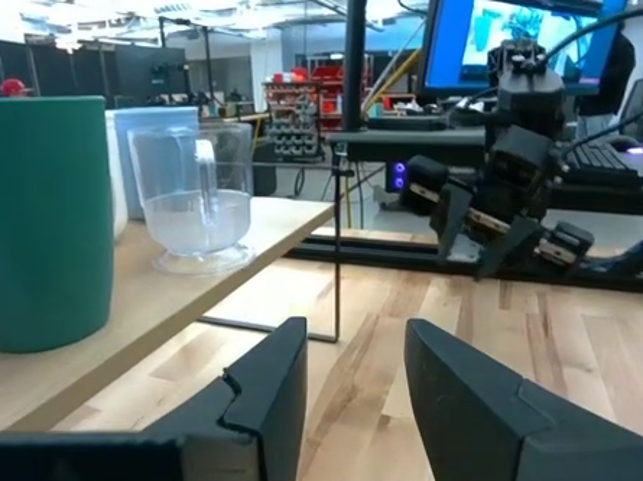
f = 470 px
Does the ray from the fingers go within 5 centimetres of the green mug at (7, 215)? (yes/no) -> No.
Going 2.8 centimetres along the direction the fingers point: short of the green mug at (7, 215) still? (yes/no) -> Yes.
